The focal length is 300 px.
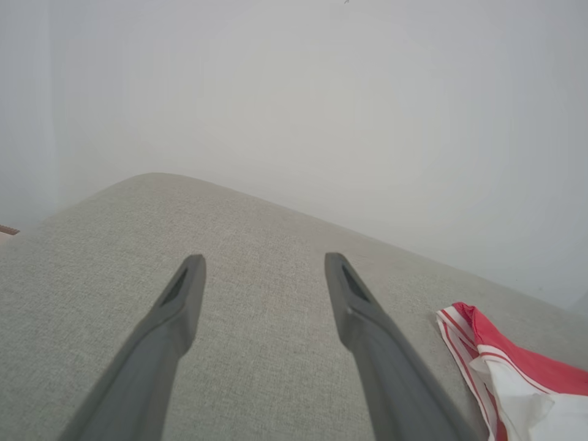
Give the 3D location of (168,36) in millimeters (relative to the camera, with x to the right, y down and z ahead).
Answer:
(-245, -360, 557)

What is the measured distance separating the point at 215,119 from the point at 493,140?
55.1 centimetres

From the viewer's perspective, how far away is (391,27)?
1.691 feet

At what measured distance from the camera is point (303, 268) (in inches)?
13.66

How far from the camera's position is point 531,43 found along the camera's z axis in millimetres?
504

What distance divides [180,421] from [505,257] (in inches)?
29.93

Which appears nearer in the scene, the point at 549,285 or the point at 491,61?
the point at 491,61

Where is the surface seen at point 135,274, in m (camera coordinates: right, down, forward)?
(-0.151, 0.052, 0.278)

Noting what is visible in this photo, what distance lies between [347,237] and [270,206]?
0.404 ft

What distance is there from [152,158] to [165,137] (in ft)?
0.214

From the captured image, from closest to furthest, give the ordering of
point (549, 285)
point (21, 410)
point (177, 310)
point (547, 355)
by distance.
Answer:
point (177, 310), point (21, 410), point (547, 355), point (549, 285)

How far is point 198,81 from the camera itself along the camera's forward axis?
59.3 cm

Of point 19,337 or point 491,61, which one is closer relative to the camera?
point 19,337

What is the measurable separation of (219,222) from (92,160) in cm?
53.1

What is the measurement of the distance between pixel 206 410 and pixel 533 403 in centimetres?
24.8

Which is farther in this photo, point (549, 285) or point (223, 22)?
point (549, 285)

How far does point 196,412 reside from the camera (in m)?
0.203

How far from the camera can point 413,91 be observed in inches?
22.42

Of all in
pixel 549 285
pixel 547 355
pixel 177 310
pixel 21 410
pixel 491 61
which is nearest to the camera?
pixel 177 310

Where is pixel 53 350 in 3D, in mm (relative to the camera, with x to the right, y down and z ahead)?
(-171, 93, 200)

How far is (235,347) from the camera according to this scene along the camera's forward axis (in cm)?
24.6

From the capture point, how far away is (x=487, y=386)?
273mm

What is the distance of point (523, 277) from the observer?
73.9cm
